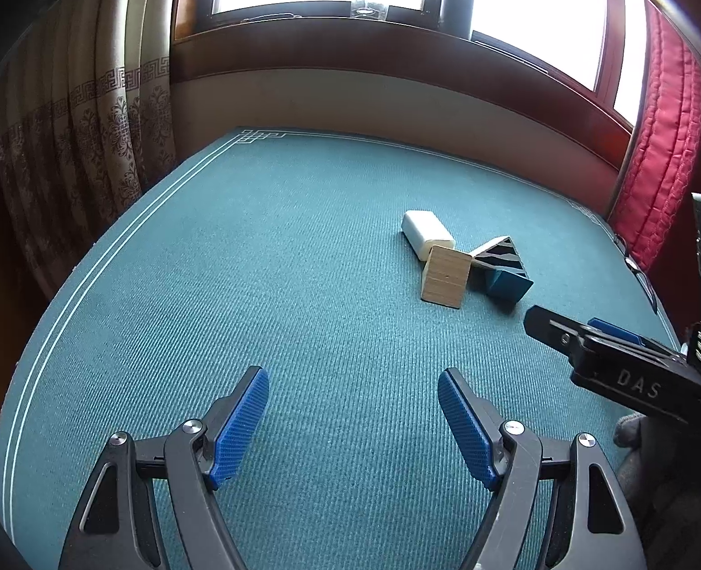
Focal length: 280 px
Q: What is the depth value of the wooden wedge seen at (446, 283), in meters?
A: About 0.182 m.
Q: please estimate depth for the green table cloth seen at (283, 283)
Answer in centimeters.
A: About 18.0 cm.
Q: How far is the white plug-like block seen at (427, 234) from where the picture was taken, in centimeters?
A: About 20.2 cm.
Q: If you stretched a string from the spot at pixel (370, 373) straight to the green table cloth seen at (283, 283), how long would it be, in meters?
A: About 0.082 m.
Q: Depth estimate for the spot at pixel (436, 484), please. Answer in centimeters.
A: About 10.2 cm.
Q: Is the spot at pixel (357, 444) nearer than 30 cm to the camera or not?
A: Yep.
